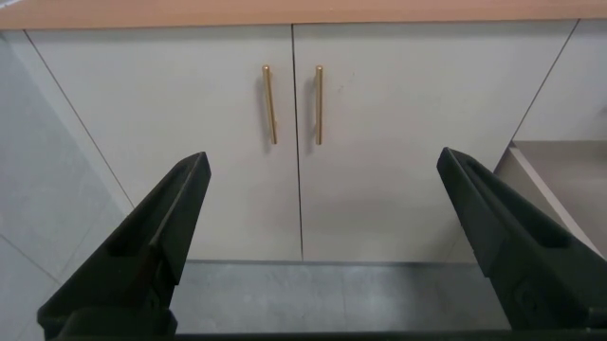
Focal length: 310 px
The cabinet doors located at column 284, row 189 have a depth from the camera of 69.5 cm.
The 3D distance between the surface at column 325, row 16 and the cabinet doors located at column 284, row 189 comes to 37.8 cm.
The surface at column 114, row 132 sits 58.0 cm from the camera.
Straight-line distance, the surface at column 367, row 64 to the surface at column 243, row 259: 67.2 cm.
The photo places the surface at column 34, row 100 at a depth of 51.4 cm.
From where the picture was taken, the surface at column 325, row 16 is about 42.2 cm away.
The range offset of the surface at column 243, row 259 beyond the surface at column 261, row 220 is 14.5 cm.
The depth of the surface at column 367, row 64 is 47.6 cm.
